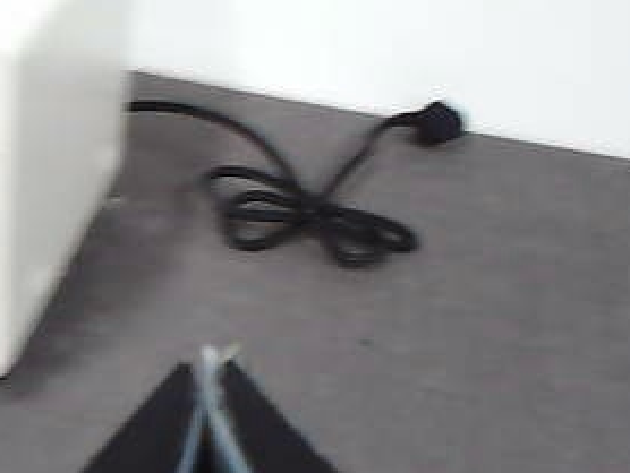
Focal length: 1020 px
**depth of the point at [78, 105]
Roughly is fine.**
approximately 49 centimeters

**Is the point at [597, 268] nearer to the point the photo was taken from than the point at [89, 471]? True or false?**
false

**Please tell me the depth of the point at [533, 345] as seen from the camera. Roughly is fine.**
approximately 61 centimeters

